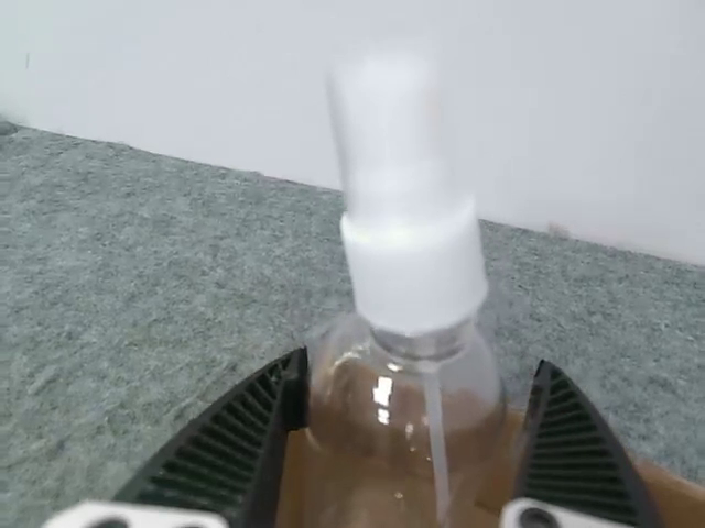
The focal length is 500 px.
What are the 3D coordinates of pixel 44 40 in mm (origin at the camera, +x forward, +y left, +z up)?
(430, 275, 196)

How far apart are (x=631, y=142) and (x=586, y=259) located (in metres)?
0.09

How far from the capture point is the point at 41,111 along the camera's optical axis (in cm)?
47.8

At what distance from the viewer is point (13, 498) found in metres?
0.22

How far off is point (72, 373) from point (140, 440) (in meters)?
0.07

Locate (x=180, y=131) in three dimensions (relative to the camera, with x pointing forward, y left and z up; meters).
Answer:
(0.450, 0.164, 0.121)

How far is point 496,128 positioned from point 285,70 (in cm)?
16.6

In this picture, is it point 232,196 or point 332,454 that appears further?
point 232,196

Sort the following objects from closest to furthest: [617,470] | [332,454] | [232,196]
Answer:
[617,470], [332,454], [232,196]

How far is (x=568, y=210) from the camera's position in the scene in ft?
1.25

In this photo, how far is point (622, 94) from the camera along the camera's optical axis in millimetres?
321

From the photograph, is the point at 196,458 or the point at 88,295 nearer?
the point at 196,458

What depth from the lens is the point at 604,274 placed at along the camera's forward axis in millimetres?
358

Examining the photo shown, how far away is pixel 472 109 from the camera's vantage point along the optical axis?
1.171 feet

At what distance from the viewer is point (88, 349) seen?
29.4cm

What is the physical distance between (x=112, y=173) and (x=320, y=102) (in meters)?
0.20

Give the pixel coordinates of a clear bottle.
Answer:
[387,413]

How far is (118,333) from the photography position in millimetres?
305
